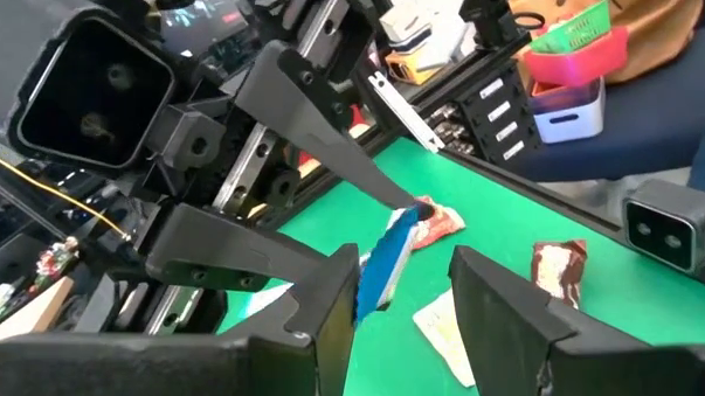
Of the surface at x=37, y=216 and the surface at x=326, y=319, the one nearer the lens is the surface at x=326, y=319.
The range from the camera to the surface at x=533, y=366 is 60 mm.
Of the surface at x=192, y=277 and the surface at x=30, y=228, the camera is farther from the surface at x=30, y=228.
